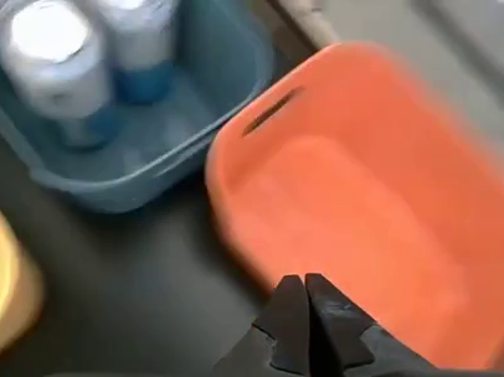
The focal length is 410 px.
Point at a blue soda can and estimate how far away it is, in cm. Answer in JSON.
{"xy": [49, 41], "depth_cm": 26.4}
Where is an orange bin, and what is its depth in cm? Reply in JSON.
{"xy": [364, 196], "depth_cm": 41.6}
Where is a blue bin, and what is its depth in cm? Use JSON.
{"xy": [236, 78], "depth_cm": 33.7}
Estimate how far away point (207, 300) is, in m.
0.360
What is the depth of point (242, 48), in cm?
31.3
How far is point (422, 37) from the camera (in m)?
1.652
